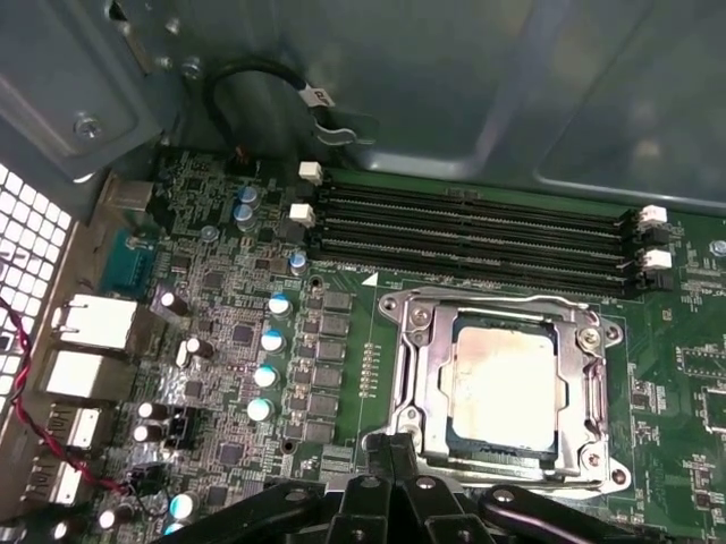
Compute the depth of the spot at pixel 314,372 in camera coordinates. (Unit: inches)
Approx. 6.9 in

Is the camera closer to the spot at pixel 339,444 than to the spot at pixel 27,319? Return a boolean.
False

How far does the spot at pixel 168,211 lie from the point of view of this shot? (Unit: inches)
Approx. 7.7 in

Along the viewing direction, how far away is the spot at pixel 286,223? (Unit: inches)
Approx. 8.0 in

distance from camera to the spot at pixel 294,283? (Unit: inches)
Approx. 7.6 in

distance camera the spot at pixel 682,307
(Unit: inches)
Approx. 7.7 in

